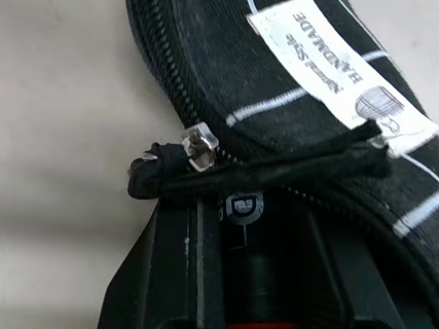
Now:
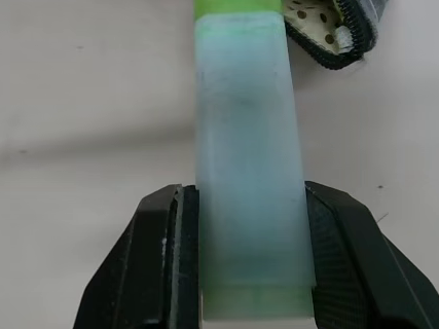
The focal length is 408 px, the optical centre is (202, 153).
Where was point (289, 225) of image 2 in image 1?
moved
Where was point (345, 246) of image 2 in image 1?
on the gripper
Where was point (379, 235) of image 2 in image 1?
on the gripper
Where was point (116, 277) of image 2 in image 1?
on the gripper
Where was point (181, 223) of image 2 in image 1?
on the gripper
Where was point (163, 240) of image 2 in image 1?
on the gripper
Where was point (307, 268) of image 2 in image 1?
moved
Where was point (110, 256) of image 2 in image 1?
on the gripper
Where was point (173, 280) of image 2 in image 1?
on the gripper
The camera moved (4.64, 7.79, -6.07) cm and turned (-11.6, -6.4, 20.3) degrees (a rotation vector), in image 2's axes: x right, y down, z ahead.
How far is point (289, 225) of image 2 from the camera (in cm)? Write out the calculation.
Same point in image 1: it moved, so can't triangulate
Depth ≈ 8.3 cm
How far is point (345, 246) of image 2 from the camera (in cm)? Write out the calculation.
Same point in image 1: it moves with the camera, so can't triangulate
Depth ≈ 6.7 cm
